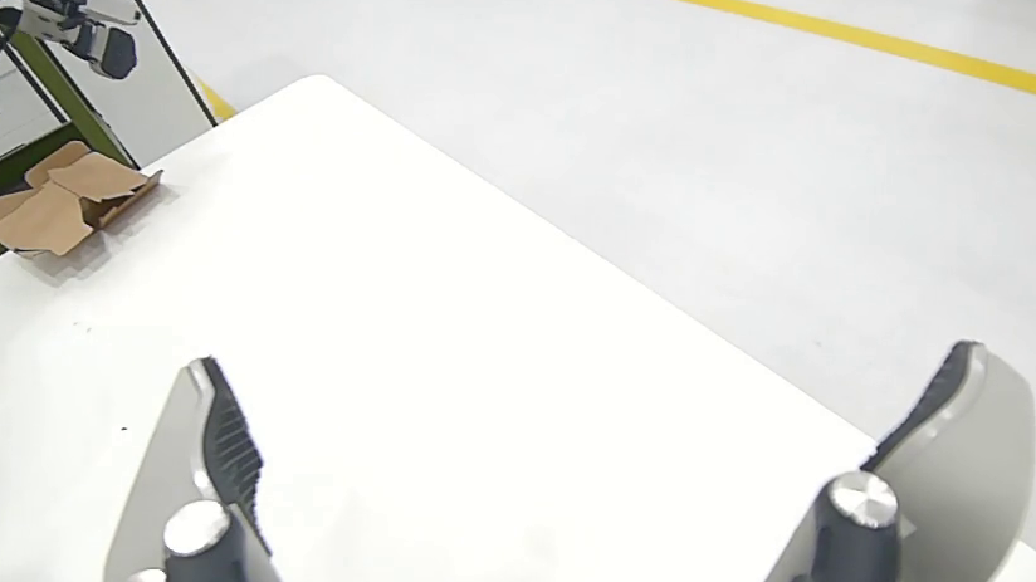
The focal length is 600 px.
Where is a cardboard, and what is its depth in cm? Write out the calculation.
Pixel: (79, 191)
Edge pixels: (1, 243), (119, 162)
Size in the image = sqrt((119 - 1)**2 + (243 - 162)**2) = 143 px
Physical size ~ 13.5 cm
Distance = focal length * physical size / size in the image = 600 * 13.5 / 143 = 56.6 cm
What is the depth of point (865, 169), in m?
1.360
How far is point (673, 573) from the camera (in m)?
0.295
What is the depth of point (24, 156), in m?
1.003
